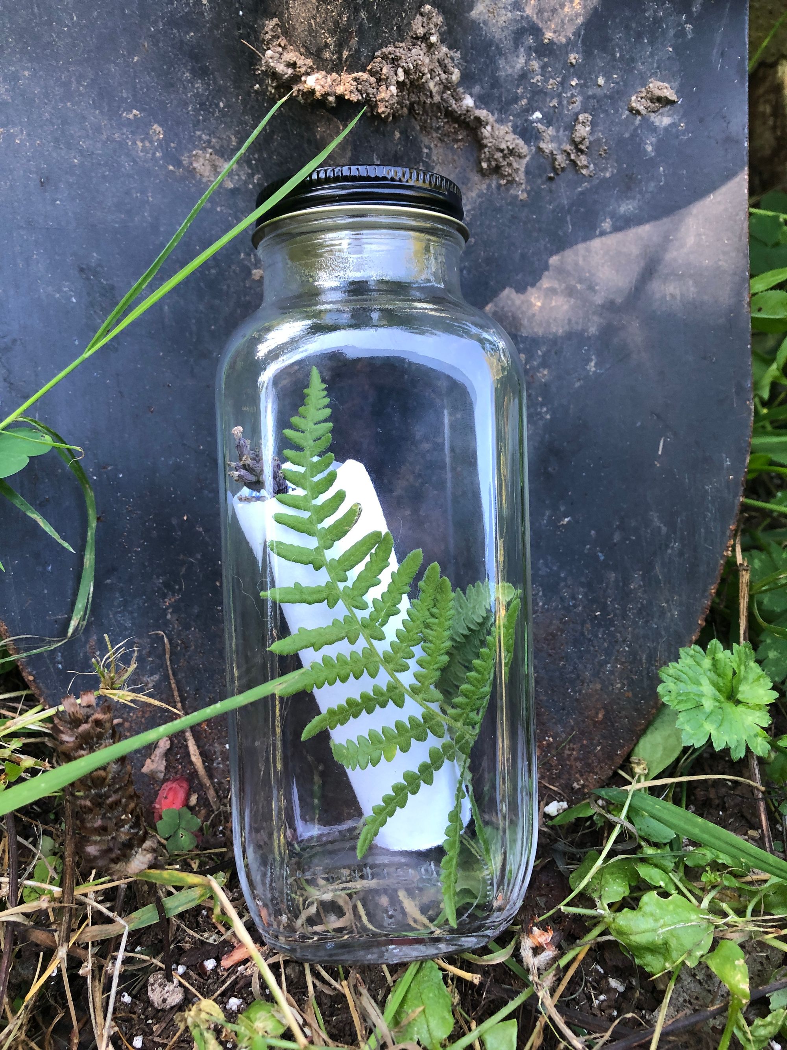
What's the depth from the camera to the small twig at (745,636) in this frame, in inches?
10.5 inches, roughly.

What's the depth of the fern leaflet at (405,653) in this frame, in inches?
8.5 inches, roughly.

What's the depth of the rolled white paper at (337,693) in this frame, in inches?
9.1 inches, roughly.

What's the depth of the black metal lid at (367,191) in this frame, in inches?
8.4 inches, roughly.

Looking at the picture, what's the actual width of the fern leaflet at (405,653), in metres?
I'd put it at 0.052 metres.

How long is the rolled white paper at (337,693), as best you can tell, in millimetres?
Probably 97 millimetres.

